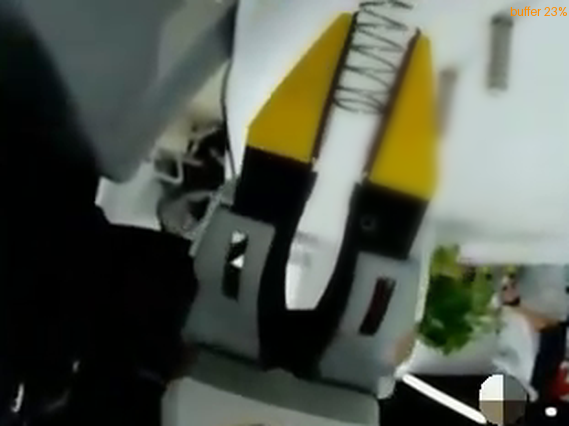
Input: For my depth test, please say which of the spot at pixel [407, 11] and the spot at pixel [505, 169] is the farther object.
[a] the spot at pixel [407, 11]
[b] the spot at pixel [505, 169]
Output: [b]
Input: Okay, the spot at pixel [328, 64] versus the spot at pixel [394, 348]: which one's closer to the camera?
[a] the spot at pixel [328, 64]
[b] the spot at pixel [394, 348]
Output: [a]
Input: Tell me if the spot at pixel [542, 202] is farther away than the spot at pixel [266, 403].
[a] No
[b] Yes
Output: [b]
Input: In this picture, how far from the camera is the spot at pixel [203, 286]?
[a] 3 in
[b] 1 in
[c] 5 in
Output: [c]
